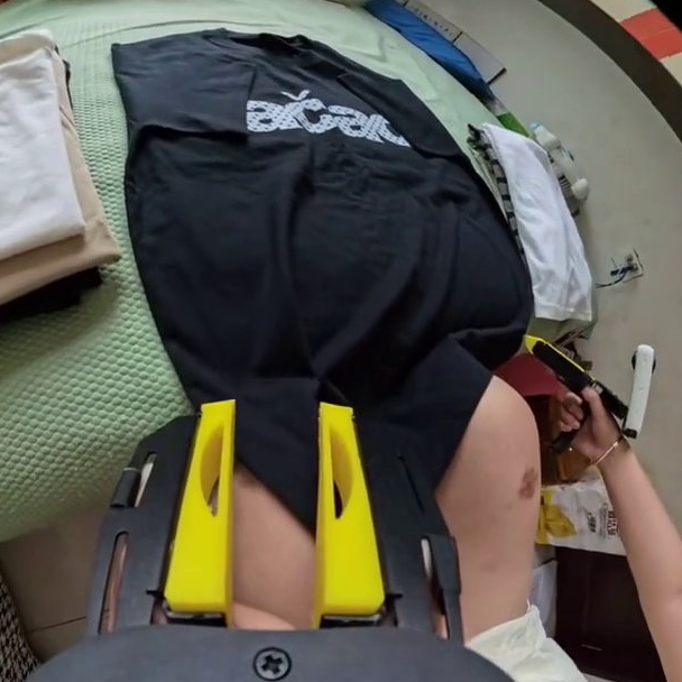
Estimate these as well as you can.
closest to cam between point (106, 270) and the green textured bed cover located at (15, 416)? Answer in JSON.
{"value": "green textured bed cover located at (15, 416)"}
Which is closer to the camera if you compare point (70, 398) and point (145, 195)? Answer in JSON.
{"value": "point (70, 398)"}
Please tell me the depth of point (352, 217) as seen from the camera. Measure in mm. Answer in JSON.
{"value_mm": 411}
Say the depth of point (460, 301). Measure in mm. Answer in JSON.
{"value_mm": 462}
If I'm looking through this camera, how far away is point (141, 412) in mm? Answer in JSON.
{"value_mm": 234}
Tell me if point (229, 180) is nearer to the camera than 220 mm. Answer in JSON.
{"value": false}
